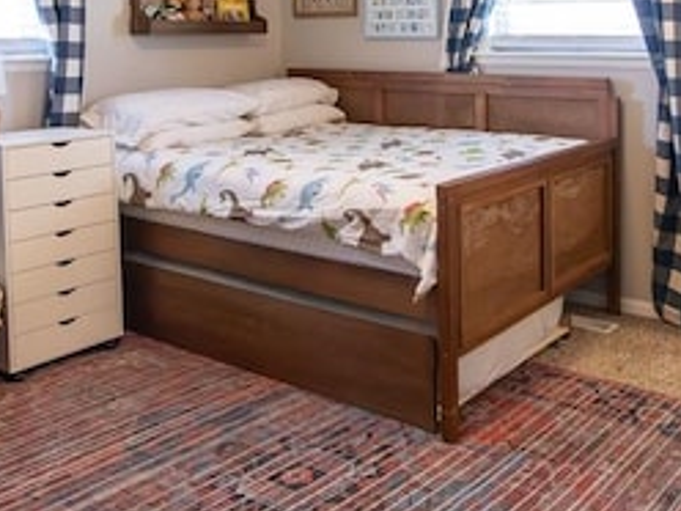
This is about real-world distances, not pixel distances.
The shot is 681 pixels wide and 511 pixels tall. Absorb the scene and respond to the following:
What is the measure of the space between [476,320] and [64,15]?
7.13 feet

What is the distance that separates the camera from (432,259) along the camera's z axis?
2.64 meters

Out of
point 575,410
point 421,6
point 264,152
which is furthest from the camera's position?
point 421,6

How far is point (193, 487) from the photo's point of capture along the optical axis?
99.8 inches

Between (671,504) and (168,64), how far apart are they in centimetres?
301

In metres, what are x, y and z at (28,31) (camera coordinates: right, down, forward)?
(-1.32, -0.96, 3.71)

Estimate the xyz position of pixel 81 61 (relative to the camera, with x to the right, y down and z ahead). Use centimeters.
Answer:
(-111, -83, 374)

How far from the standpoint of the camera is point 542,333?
3.45 meters

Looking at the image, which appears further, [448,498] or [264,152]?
[264,152]

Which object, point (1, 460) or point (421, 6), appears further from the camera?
point (421, 6)

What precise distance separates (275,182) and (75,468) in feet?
3.56

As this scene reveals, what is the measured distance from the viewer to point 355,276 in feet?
9.53

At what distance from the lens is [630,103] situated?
3.73 metres

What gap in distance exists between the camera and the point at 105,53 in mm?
4009

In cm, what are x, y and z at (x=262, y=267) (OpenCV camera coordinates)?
(-28, 3, 321)

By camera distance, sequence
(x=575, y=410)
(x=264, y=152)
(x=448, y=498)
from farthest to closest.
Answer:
(x=264, y=152), (x=575, y=410), (x=448, y=498)

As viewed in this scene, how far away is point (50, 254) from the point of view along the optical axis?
3339 millimetres

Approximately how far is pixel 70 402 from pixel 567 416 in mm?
1652

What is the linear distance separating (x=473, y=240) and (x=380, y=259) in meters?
0.30

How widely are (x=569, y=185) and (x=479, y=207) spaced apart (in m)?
0.75

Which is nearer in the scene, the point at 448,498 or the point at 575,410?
the point at 448,498

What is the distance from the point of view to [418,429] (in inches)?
112

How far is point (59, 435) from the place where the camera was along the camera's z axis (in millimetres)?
2857
